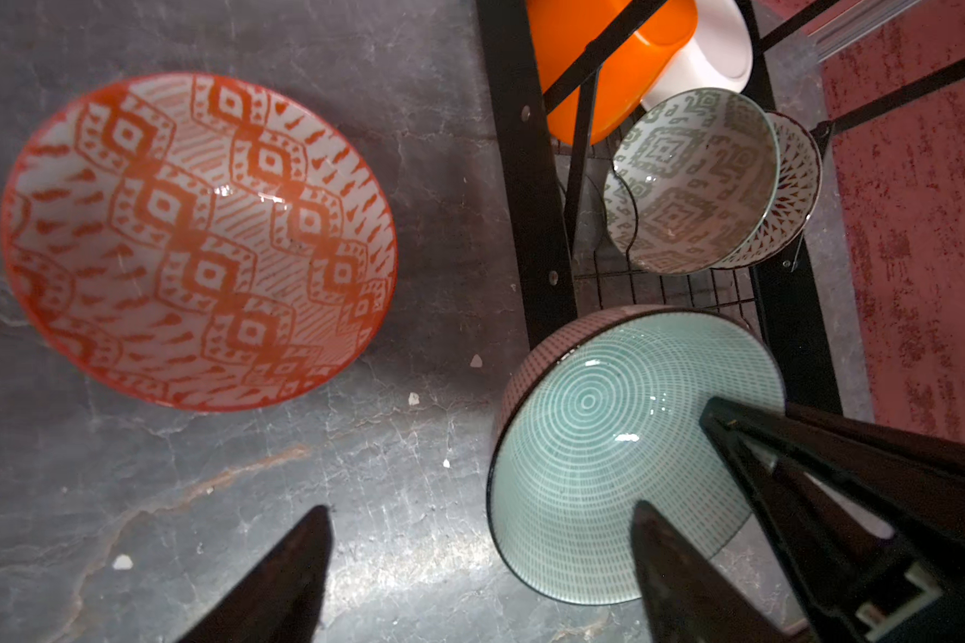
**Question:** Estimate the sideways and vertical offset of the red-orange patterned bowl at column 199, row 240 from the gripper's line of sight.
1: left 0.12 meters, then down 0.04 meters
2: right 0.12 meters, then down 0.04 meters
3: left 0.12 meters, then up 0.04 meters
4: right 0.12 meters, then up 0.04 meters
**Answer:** 3: left 0.12 meters, then up 0.04 meters

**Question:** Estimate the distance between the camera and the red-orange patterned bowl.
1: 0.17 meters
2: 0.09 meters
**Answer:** 1: 0.17 meters

